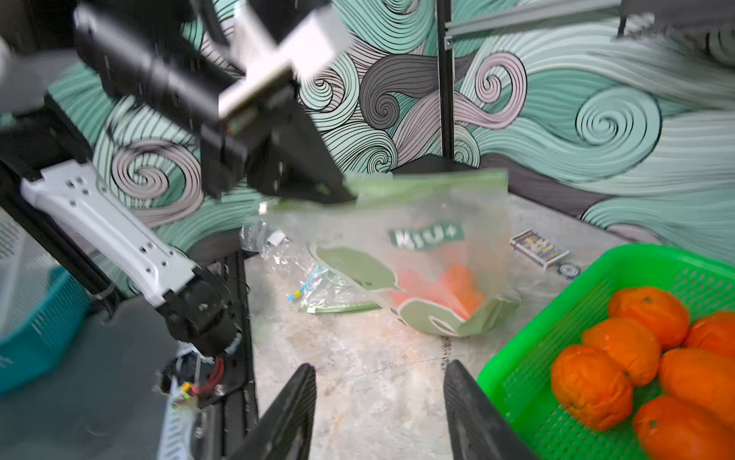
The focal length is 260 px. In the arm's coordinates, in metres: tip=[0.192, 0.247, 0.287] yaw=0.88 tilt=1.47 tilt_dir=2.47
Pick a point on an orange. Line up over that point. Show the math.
Orange: pixel (590, 385)
Where the gripper would land: below the image
Gap right in the image: about 0.192 m
Gap up in the image: about 0.096 m
Image right, in the arm's axes = (cos(yaw), sin(yaw)) = (cos(0.88), sin(0.88)) = (0.637, 0.771)
Image up, in the arm's axes = (-sin(yaw), cos(yaw)) = (-0.771, 0.637)
Move = gap right * image right + gap up * image up = 0.192 * (0.637, 0.771) + 0.096 * (-0.771, 0.637) = (0.048, 0.209) m
New position = tip + move = (0.192, 0.247) + (0.048, 0.209) = (0.240, 0.456) m
Distance to move = sqrt(0.048^2 + 0.209^2) = 0.214 m
Lined up before moving (within 0.02 m)? 0.214 >= 0.02, so no
